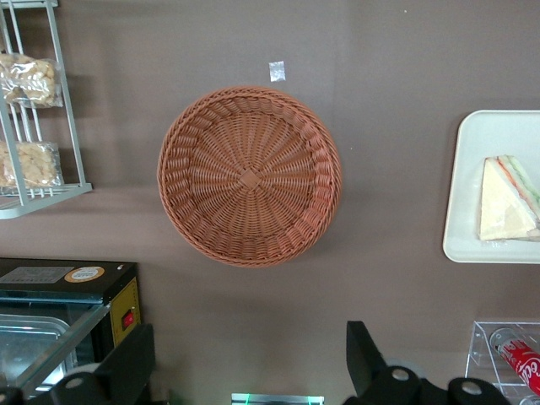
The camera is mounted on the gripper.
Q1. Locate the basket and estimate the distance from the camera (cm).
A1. (251, 177), 56.8 centimetres

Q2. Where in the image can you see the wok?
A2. No wok visible

